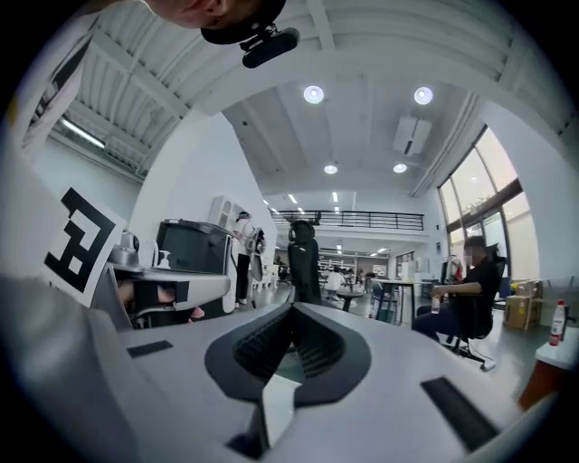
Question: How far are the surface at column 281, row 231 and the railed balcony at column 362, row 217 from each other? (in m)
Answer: Straight line: 3.79m.

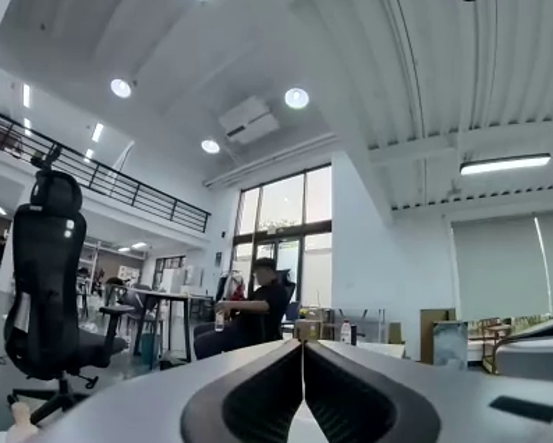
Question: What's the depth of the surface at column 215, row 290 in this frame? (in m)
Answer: Around 5.84m.

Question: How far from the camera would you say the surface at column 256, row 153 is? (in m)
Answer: Close to 6.12m.

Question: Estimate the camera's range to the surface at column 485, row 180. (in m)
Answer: Looks like 2.33m.

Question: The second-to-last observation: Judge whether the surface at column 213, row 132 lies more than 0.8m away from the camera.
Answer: yes

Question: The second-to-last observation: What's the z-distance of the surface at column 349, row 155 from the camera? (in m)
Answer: Somewhere near 4.95m.

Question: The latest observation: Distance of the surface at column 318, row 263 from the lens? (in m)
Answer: Somewhere near 4.62m.

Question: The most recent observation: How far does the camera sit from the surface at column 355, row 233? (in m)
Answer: Looks like 4.06m.

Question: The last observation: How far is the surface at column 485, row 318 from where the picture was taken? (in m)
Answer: Roughly 2.29m from the viewpoint.

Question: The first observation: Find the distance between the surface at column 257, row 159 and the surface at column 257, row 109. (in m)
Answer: Close to 2.55m.

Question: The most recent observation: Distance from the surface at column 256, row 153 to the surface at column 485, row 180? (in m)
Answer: 5.48m

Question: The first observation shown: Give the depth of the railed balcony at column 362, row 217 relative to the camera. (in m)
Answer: About 5.54m from the camera.

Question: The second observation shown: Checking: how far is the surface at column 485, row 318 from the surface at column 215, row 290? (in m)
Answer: ~6.33m

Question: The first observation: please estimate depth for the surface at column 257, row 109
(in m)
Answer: 3.64m from the camera.

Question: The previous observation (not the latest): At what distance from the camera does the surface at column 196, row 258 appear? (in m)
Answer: About 0.90m from the camera.

